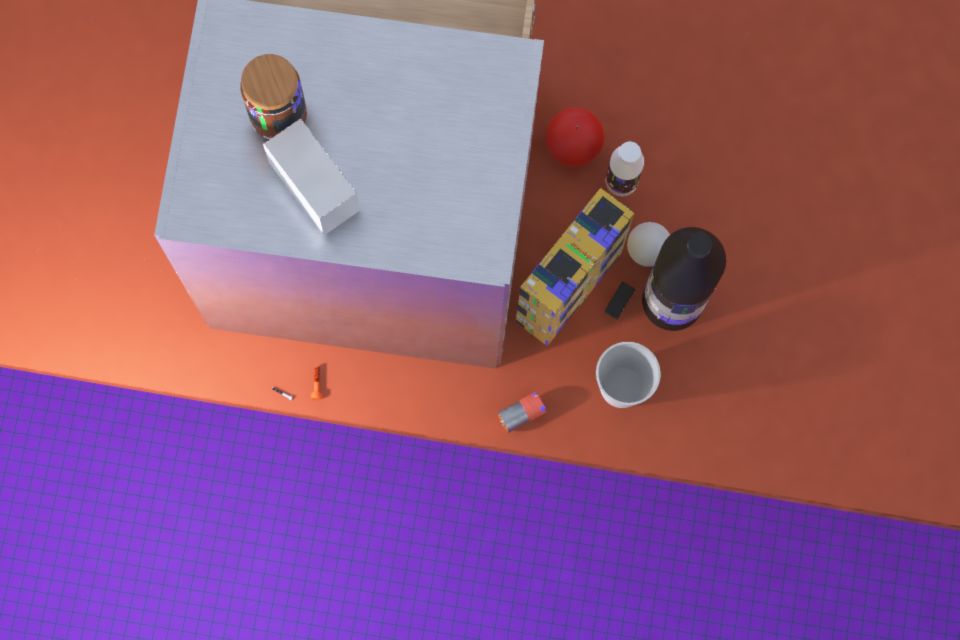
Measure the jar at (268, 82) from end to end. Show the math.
Actual size ≈ 9.1 cm
Edges: (260, 55), (284, 128)
Apparent size = sqrt((284 - 260)^2 + (128 - 55)^2) = 77 px
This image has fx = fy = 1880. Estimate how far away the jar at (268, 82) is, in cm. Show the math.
Depth = focal length * actual size / apparent size = 1880 * 9.1 / 77 = 222.2 cm
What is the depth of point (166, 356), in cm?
265.9
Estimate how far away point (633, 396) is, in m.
2.651
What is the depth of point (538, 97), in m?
2.752
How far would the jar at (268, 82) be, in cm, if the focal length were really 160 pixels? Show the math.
Depth = focal length * actual size / apparent size = 160 * 9.1 / 77 = 18.9 cm
